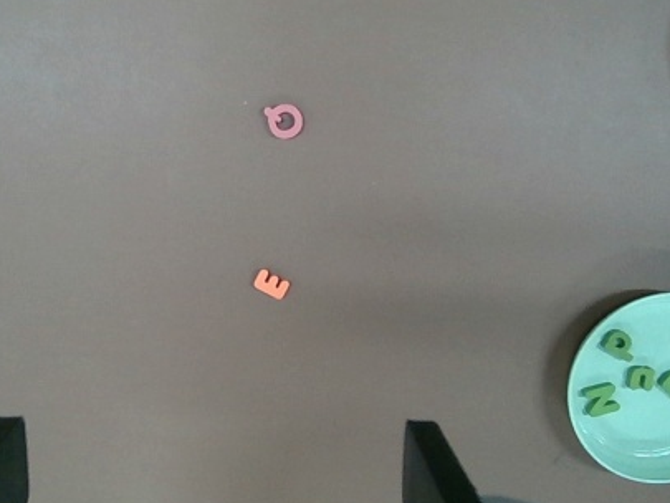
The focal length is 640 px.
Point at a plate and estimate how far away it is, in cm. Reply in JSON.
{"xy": [659, 437], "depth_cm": 66.4}
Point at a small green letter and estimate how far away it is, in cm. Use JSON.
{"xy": [616, 343], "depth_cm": 64.2}
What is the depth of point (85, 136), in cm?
62.4
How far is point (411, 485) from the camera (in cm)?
14.0
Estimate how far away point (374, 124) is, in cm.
62.4
